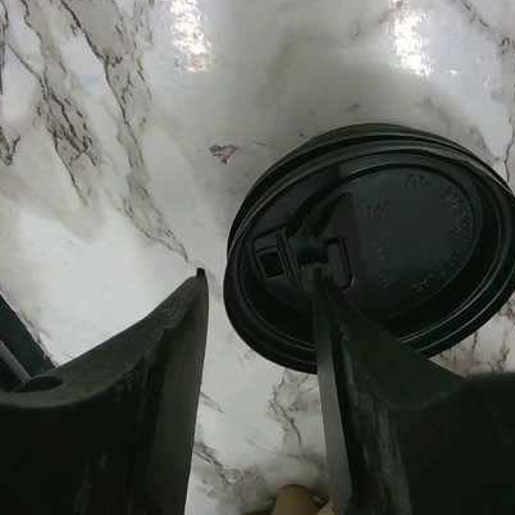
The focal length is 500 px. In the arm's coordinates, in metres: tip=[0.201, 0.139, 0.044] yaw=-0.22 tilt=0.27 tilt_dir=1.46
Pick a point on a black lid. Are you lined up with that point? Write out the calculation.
Black lid: pixel (418, 229)
Spot straight below the gripper: (262, 256)
Offset right in the picture ≈ 0.048 m
Offset up in the picture ≈ 0.008 m
Picture right, in the arm's axes = (cos(yaw), sin(yaw)) = (cos(-0.22), sin(-0.22)) = (0.976, -0.218)
Picture up, in the arm's axes = (-sin(yaw), cos(yaw)) = (0.218, 0.976)
Move = offset right × picture right + offset up × picture up = 0.048 × (0.976, -0.218) + 0.008 × (0.218, 0.976) = (0.049, -0.003) m
Target = tip + move = (0.201, 0.139) + (0.049, -0.003) = (0.250, 0.136) m
Length of the move = √(0.049² + (-0.003)²) = 0.049 m
Lined up (within 0.02 m)? 0.049 ≥ 0.02, so no
